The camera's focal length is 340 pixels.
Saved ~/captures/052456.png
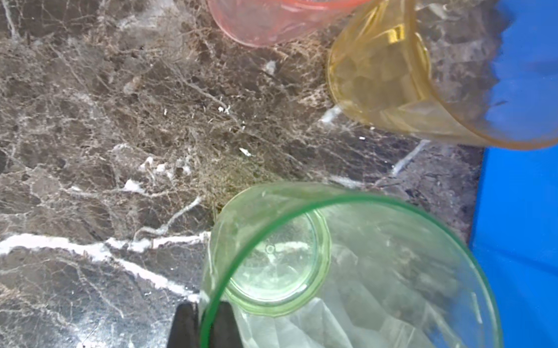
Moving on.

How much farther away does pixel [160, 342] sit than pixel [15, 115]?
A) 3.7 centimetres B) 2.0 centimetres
A
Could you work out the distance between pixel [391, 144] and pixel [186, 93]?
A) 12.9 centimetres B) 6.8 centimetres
A
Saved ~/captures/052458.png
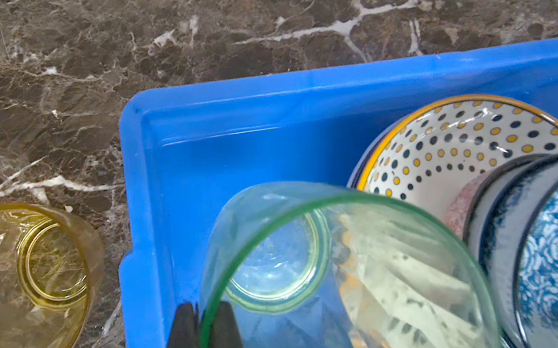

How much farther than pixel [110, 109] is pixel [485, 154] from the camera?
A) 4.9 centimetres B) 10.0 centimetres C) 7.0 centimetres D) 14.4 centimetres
A
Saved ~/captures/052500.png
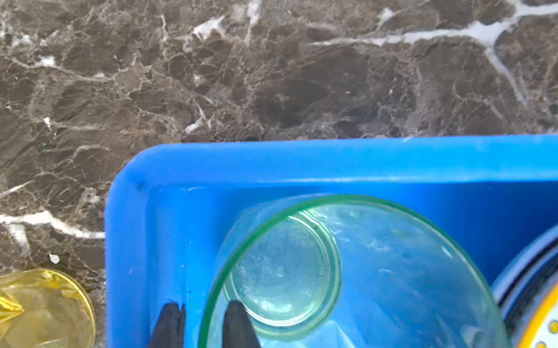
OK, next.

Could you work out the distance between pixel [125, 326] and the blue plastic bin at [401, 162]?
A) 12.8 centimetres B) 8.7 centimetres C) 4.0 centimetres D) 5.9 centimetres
B
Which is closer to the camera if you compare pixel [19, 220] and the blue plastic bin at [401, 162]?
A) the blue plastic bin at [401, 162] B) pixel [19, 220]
A
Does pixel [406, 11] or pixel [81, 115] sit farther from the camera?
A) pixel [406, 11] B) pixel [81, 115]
A
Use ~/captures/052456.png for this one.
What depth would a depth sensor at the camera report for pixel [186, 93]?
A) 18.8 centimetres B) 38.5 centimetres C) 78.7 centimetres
A
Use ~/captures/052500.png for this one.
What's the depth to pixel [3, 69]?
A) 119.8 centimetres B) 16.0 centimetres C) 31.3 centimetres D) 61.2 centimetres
B
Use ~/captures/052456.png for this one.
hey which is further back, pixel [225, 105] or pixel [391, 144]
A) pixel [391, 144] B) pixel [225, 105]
A
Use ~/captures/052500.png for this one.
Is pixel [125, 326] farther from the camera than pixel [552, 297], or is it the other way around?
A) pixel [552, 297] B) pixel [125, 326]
A
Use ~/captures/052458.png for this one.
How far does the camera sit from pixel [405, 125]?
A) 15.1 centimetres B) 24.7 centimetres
B
